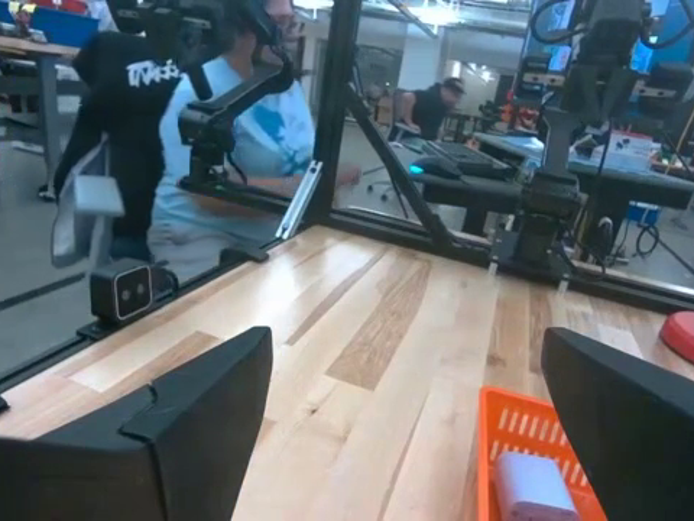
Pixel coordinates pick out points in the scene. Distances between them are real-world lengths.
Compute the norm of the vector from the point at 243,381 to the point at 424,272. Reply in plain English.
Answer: The vector from the point at 243,381 to the point at 424,272 has a length of 23.7 inches.
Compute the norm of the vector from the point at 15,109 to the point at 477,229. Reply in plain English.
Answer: The vector from the point at 15,109 to the point at 477,229 has a length of 132.0 inches.
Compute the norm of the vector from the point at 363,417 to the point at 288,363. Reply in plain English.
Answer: The vector from the point at 363,417 to the point at 288,363 has a length of 3.5 inches.
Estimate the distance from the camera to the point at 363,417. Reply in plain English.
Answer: From where the picture was taken, the point at 363,417 is about 14.3 inches away.
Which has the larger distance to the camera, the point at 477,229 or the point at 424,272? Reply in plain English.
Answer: From the camera's viewpoint, the farther of the point at 477,229 and the point at 424,272 is the point at 477,229.
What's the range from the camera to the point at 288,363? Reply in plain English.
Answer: The range from the camera to the point at 288,363 is 16.5 inches.
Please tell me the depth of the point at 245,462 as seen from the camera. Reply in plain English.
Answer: Judging by eye, the point at 245,462 is 3.6 inches from the camera.
